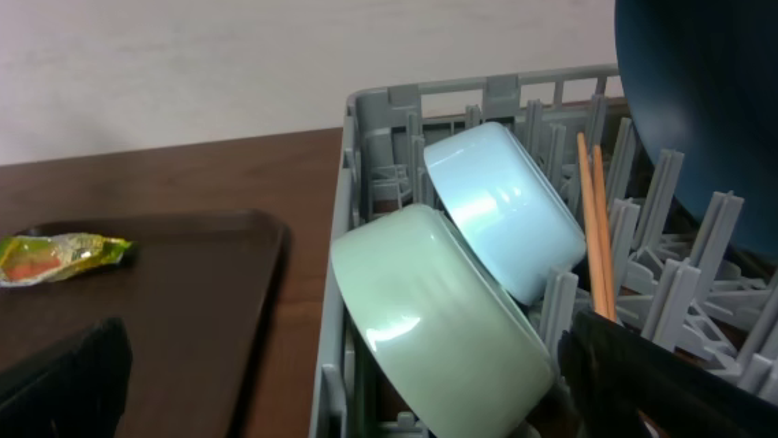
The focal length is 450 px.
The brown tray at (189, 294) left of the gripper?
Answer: yes
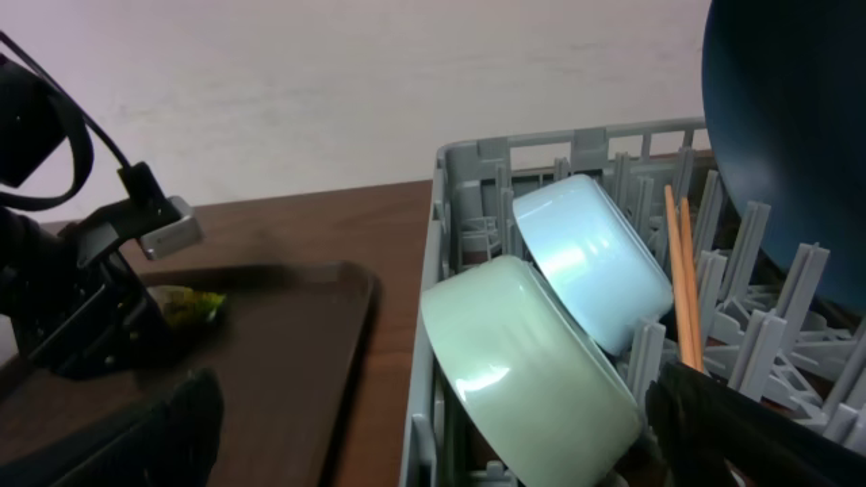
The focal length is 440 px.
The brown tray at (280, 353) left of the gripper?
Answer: yes
